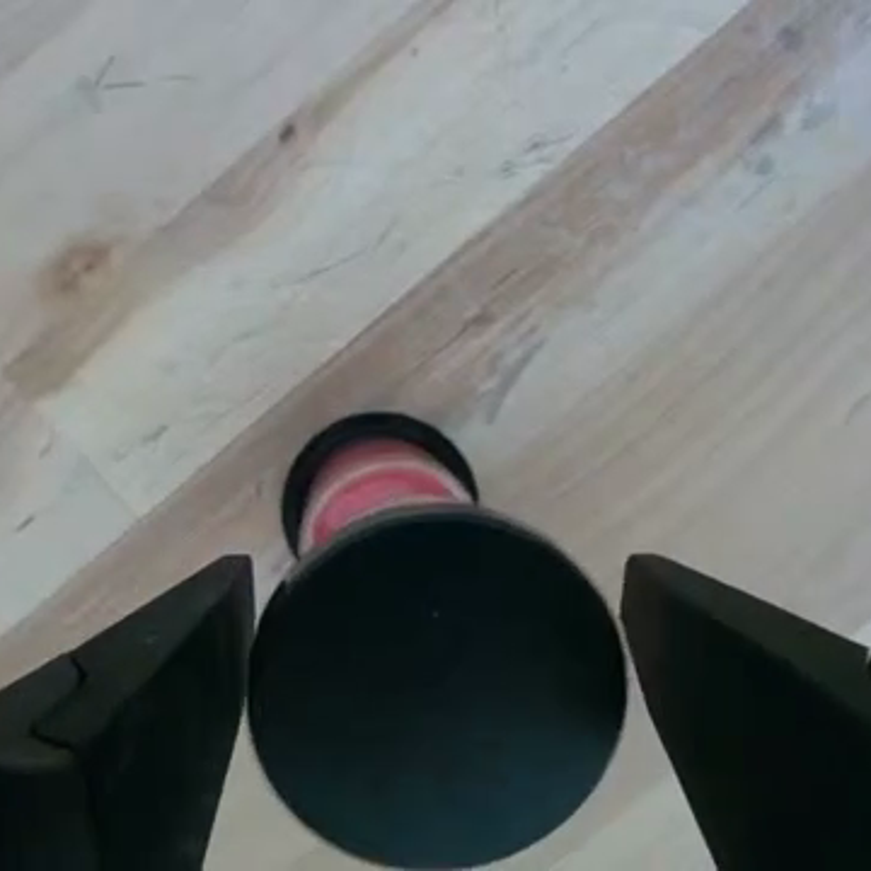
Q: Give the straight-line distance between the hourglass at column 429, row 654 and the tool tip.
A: 1.4 centimeters
